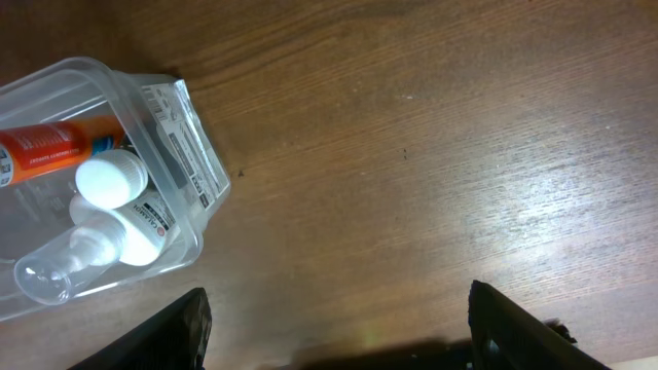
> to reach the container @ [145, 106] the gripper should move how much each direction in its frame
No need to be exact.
Left by 111 mm; up by 30 mm; forward by 130 mm.
